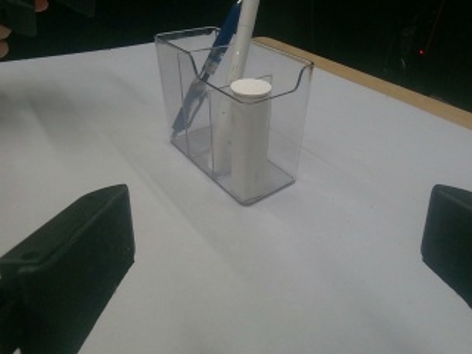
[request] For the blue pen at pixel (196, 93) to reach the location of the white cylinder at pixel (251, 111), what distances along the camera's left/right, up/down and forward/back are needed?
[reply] right: 1.6 inches, down: 0.8 inches, back: 1.4 inches
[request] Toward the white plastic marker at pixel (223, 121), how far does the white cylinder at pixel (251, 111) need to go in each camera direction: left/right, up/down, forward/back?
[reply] left: 0.7 inches, down: 0.1 inches, forward: 0.8 inches
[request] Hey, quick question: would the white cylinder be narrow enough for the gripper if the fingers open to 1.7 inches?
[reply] yep
